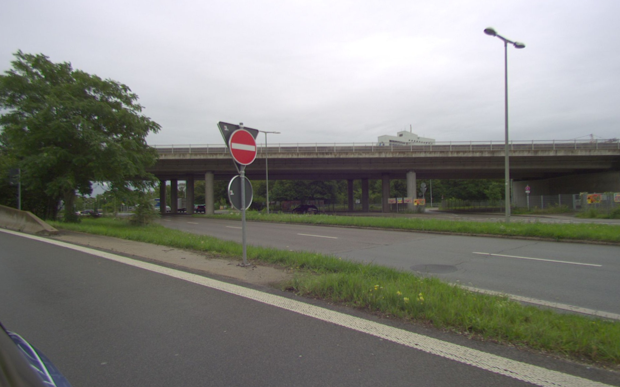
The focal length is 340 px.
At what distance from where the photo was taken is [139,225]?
2465 centimetres

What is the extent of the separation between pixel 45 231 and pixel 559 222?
20765 mm

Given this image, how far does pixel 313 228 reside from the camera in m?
20.5

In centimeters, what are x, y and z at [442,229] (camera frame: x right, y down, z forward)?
(586, 152, 1510)

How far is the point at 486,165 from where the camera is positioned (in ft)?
142

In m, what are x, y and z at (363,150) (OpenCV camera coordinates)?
(6.79, -5.30, 43.00)

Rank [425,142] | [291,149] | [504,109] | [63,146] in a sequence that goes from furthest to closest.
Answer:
[291,149], [425,142], [63,146], [504,109]

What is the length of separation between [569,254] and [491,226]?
16.2 feet

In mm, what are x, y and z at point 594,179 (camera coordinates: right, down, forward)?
(37485, -1813, 44983)

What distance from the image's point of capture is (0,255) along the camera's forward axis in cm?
875

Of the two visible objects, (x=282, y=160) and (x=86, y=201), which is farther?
(x=282, y=160)

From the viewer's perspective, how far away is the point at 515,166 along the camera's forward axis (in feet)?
141

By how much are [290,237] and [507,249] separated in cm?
878

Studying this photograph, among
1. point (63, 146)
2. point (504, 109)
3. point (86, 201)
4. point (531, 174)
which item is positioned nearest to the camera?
point (504, 109)

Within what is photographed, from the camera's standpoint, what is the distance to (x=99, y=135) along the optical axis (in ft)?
61.8

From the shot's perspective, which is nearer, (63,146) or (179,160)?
(63,146)

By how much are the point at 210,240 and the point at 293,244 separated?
304 cm

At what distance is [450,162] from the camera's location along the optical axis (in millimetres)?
42430

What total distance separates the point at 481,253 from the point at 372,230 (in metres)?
7.83

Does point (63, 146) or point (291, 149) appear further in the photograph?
point (291, 149)

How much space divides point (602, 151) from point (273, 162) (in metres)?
38.6

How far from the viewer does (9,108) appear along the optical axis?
21.6 metres

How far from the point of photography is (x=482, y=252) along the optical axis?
9716 mm
